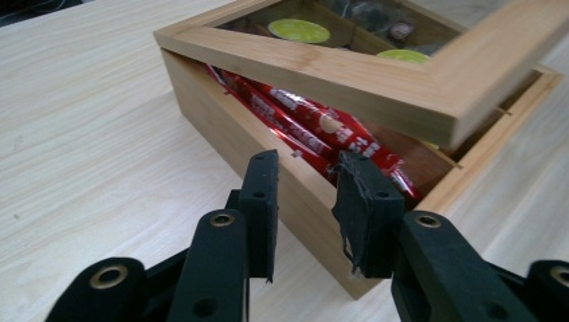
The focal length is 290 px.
How far away from the viewer does the point at (61, 98) sit? I need it in cm. Answer: ~29.8 cm
Measure how far the point at (61, 98) and the point at (474, 188) are from each other. I need it in cm. Answer: ~40.9 cm
In terms of distance from the camera, by what margin does the point at (138, 14) exceed the point at (61, 110)? I need it in cm. Answer: ~11.3 cm
How far are the point at (295, 267) and the point at (133, 246) from each other? I need it in cm. Answer: ~12.0 cm
Order the point at (295, 267) and the point at (474, 188) by distance to the camera: which is closest? Answer: the point at (295, 267)
